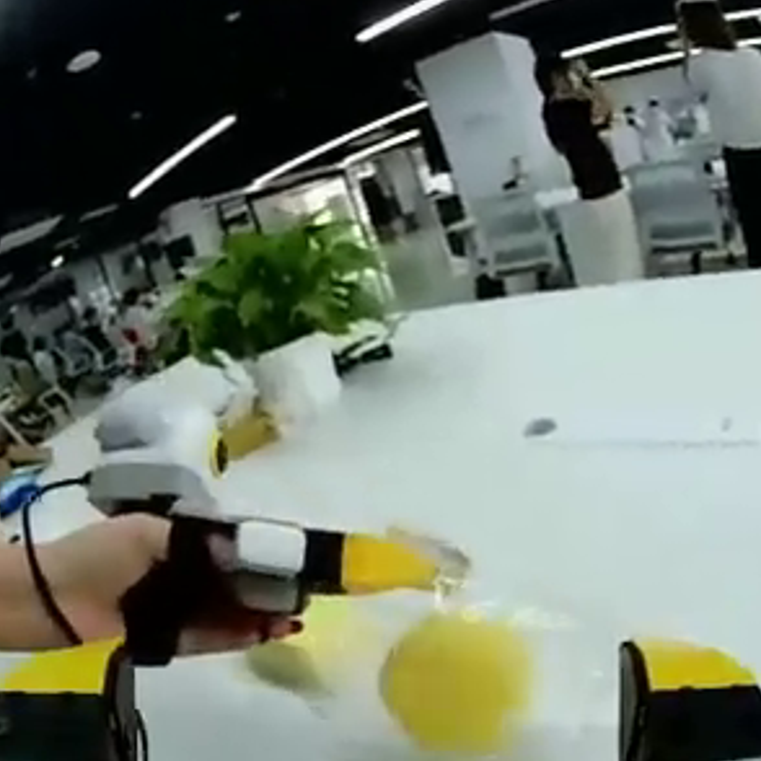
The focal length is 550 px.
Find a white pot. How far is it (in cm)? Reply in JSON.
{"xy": [296, 379], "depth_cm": 86.9}
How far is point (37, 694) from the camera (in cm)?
7.8
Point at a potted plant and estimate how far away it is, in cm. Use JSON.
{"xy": [273, 304], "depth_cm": 80.3}
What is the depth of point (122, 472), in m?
0.263
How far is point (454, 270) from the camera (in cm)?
484.6
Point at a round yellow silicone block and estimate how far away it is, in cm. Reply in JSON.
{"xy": [456, 684], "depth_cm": 23.6}
